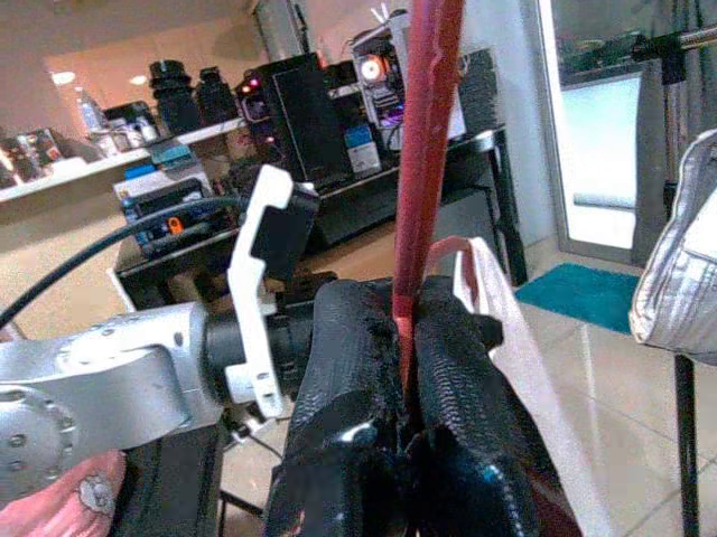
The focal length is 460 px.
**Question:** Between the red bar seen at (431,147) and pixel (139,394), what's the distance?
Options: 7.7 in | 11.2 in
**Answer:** 7.7 in

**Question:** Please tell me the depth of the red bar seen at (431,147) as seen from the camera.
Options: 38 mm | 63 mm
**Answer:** 63 mm

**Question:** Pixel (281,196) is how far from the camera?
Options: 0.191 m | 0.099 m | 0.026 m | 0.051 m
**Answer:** 0.191 m

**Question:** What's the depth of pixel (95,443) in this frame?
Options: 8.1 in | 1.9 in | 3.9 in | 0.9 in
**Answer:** 8.1 in

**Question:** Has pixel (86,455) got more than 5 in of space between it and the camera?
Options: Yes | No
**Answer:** Yes

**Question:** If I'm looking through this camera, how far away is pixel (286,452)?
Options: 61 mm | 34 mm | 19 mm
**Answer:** 61 mm

